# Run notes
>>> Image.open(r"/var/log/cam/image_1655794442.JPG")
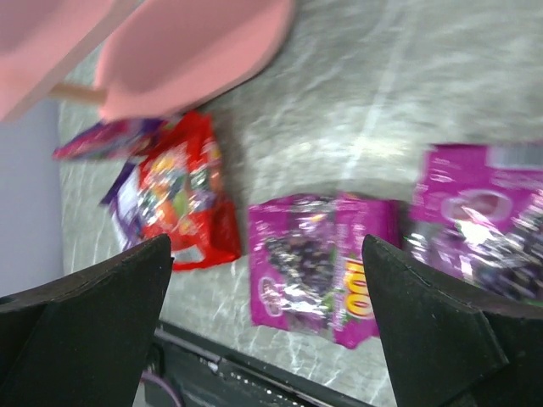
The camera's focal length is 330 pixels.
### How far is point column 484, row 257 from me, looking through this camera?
239 mm

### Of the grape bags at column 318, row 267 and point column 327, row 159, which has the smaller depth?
The grape bags at column 318, row 267

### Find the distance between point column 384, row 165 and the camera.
333 mm

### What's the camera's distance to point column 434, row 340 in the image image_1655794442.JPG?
80 mm

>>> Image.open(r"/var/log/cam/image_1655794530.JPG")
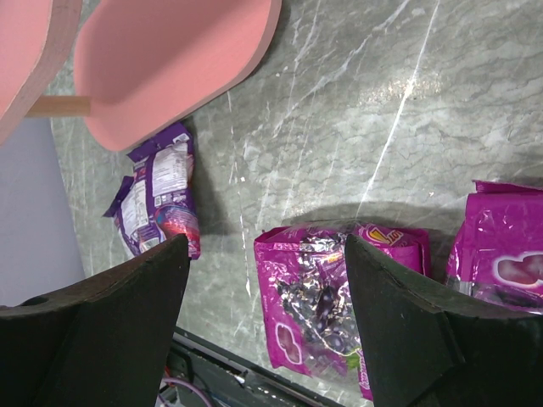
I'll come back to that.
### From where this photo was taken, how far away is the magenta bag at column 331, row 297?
270 mm

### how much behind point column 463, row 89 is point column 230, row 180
161 mm

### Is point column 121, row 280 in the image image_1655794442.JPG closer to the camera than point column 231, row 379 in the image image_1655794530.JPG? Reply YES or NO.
YES

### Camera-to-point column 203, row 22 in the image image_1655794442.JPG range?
421 mm

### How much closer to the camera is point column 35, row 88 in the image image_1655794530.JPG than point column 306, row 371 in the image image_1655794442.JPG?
179 mm

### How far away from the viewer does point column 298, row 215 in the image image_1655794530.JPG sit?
349 mm

